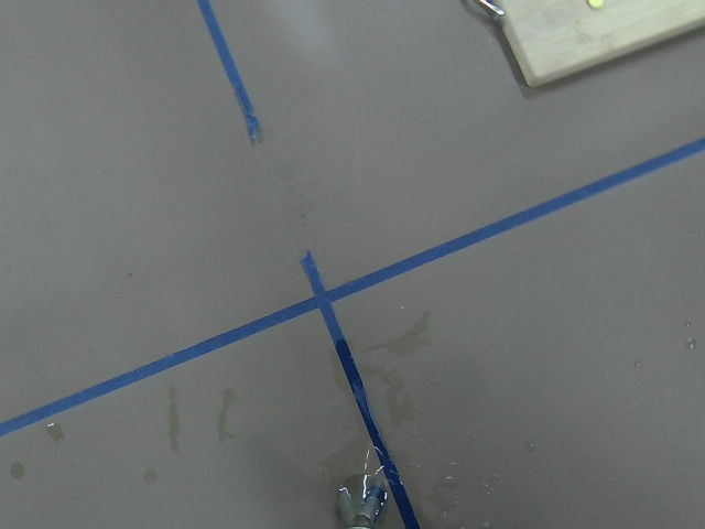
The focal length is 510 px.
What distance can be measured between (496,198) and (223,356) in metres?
0.264

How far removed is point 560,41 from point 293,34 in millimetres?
230

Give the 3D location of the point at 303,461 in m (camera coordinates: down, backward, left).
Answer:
(0.157, -0.415, 0.040)

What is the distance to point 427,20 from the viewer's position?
44.9cm

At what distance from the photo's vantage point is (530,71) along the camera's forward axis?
0.441 metres

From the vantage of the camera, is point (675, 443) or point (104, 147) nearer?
point (675, 443)

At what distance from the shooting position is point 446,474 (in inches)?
16.19

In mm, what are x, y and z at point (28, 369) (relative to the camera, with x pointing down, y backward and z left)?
(86, -428, 272)

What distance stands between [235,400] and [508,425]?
8.79 inches

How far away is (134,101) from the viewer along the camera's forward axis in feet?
1.470

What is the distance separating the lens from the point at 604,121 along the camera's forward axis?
0.436m

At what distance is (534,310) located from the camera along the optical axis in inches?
16.64

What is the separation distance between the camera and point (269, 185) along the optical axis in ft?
1.438

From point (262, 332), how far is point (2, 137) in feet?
0.945

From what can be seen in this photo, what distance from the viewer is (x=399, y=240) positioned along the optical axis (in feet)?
1.415

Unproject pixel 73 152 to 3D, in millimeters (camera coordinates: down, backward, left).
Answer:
(-100, -445, 244)

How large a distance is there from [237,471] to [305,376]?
94mm

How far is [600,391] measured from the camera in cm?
41.5

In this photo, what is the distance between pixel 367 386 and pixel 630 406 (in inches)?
8.39
